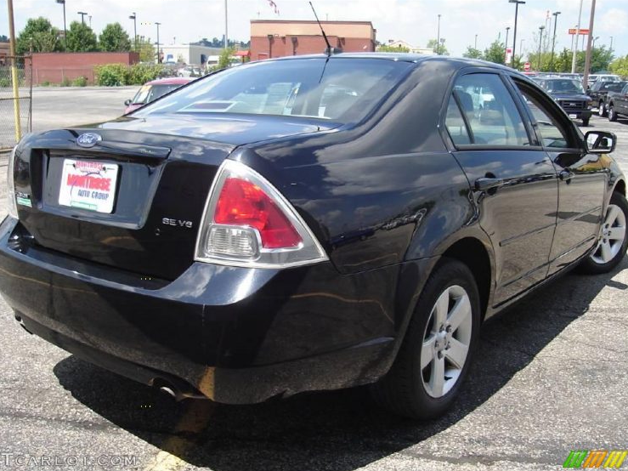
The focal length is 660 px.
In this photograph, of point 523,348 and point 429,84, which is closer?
point 429,84

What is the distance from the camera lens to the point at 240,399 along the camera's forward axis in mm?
2278

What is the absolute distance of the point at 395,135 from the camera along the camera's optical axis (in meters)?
2.76

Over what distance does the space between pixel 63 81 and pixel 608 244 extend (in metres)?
66.0

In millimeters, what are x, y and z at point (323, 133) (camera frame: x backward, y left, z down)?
(-2567, -36, -399)

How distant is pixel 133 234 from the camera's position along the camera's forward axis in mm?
2390

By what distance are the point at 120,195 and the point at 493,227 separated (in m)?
1.76

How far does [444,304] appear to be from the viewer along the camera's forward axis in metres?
2.92

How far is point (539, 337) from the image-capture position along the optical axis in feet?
13.4

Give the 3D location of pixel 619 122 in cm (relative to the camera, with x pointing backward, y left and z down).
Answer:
(-2853, -1322, -487)

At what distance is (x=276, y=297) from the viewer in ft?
7.19

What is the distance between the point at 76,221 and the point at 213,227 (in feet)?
2.21

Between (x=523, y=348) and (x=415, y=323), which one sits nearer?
(x=415, y=323)

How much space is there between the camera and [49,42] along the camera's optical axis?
7836 cm

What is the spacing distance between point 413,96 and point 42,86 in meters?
64.1

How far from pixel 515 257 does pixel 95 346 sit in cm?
217

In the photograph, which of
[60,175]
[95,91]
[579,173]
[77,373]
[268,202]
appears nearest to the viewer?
[268,202]

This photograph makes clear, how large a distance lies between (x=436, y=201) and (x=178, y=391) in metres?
1.29

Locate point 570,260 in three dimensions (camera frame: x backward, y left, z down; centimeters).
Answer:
(-445, -173, 17)

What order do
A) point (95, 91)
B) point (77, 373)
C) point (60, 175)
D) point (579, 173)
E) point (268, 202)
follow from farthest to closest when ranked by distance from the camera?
point (95, 91)
point (579, 173)
point (77, 373)
point (60, 175)
point (268, 202)

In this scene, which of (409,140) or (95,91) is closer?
(409,140)

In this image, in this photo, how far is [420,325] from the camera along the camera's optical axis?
272 cm

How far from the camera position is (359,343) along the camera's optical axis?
245 cm
